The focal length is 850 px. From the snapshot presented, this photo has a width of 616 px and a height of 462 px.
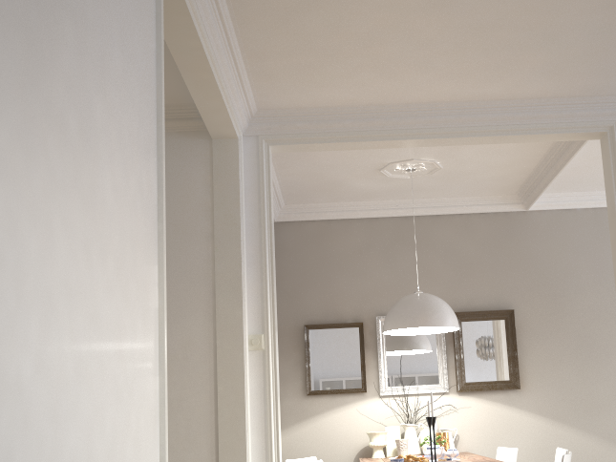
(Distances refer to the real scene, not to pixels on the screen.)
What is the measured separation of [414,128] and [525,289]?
247 centimetres

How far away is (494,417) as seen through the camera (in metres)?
6.56

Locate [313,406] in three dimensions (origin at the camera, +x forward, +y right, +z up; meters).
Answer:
(6.64, 0.05, -1.38)

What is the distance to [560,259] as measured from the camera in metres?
6.81

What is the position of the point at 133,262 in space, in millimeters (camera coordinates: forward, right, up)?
(2214, -448, -81)

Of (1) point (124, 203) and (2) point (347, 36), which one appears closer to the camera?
(1) point (124, 203)

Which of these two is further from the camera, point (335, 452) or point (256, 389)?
point (335, 452)

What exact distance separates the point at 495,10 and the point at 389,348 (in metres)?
3.55

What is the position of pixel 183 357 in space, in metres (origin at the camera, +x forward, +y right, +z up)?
(4.52, -0.66, -0.67)

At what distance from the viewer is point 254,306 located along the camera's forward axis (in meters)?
4.69

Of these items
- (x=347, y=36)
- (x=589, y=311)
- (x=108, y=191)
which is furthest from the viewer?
(x=589, y=311)

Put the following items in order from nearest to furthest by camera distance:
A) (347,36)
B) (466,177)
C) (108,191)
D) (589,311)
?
(108,191) < (347,36) < (466,177) < (589,311)

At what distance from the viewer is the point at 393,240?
6909 mm

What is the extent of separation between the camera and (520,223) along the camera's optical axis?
689 cm

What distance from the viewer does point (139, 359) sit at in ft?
7.30

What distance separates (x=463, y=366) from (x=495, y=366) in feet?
0.83

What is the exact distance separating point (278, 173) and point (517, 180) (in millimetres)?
1856

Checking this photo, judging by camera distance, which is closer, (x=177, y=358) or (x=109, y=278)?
(x=109, y=278)

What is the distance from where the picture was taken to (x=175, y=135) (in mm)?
4790

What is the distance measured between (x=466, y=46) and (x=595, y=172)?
2644 millimetres

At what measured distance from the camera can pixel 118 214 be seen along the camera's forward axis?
210cm

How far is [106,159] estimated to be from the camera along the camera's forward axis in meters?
2.01

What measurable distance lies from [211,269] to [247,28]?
4.51ft
